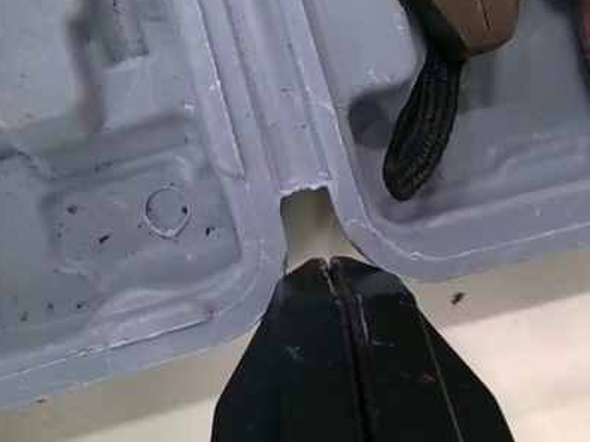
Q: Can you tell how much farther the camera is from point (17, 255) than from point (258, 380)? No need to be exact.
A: 36mm
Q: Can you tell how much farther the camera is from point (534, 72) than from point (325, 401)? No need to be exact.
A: 45mm
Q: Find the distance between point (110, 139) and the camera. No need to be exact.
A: 100mm
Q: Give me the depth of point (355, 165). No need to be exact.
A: 95mm
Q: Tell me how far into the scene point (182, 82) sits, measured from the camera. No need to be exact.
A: 96mm
